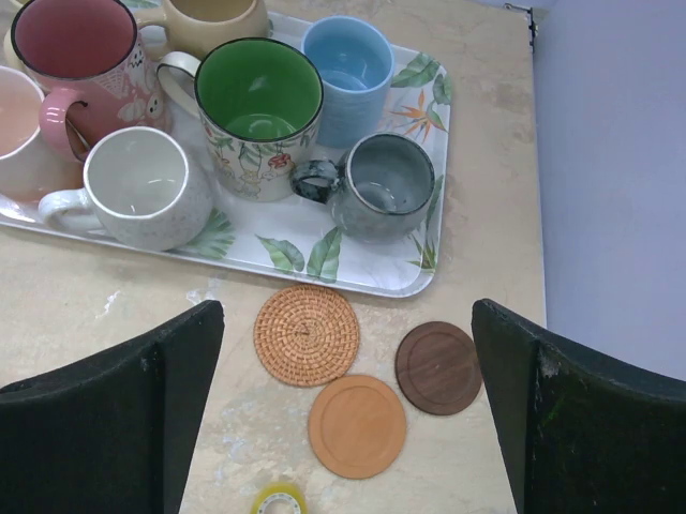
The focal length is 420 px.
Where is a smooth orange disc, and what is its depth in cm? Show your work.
Pixel: (358, 425)
Edge pixels: (357, 375), (357, 478)
Span in the image = 478 - 375 = 103 px
Real span: about 8.9 cm
Depth = focal length * real span / span in the image = 420 * 8.9 / 103 = 36.3 cm
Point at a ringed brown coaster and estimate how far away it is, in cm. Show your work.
Pixel: (306, 334)
Edge pixels: (254, 335), (359, 335)
Span in the image = 359 - 254 = 105 px
Real span: about 10.0 cm
Depth = focal length * real span / span in the image = 420 * 10.0 / 105 = 40.0 cm
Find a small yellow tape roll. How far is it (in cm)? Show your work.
Pixel: (280, 492)
Edge pixels: (256, 497), (303, 497)
Span in the image = 303 - 256 = 47 px
Real span: about 4.0 cm
Depth = focal length * real span / span in the image = 420 * 4.0 / 47 = 35.7 cm
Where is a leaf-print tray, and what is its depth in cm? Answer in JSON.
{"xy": [289, 238], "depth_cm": 42.5}
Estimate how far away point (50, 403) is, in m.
0.065
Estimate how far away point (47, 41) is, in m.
0.326
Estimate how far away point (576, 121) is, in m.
0.491
